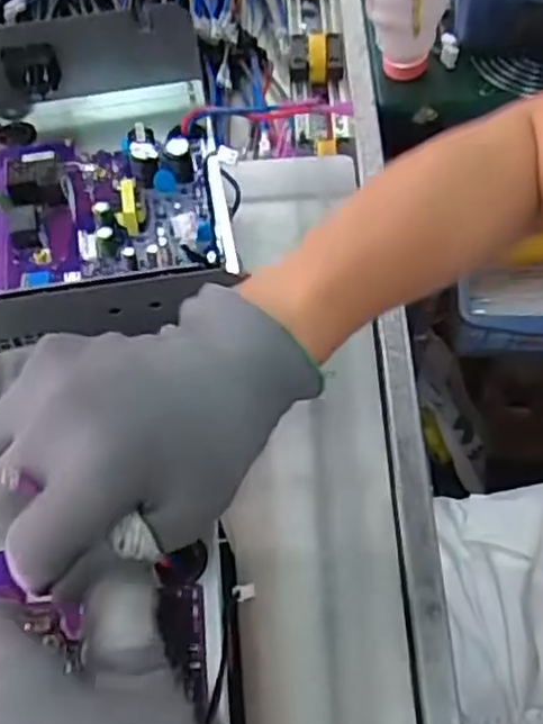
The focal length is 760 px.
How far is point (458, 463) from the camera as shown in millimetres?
962

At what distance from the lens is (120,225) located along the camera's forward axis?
1.430ft

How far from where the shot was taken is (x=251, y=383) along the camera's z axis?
11.33 inches

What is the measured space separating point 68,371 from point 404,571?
30.6 cm

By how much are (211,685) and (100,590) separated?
9.2 cm

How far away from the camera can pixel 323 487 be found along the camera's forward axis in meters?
0.51

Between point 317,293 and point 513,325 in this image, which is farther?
point 513,325

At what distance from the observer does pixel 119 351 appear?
290mm

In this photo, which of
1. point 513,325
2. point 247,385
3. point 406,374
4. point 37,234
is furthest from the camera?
point 513,325

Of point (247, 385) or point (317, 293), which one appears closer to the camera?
point (247, 385)

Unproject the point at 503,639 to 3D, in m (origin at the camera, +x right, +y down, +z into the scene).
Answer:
(0.173, 0.206, 0.562)

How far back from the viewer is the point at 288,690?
455 mm

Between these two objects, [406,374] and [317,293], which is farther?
[406,374]

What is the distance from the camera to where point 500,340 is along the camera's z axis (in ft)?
2.08

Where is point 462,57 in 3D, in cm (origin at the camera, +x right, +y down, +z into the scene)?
(17.7, -28.1, 69.3)

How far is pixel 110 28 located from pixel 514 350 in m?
0.41

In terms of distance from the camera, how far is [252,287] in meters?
0.32

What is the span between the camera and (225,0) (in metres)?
0.85

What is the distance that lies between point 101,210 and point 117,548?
0.718 ft

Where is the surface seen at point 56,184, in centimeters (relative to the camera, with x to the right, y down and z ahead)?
(-12.5, -10.4, 44.6)

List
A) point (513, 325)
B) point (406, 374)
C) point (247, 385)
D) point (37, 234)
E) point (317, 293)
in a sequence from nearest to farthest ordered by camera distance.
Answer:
point (247, 385)
point (317, 293)
point (37, 234)
point (406, 374)
point (513, 325)

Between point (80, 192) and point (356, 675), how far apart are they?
1.113 feet

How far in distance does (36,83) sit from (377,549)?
1.196 feet
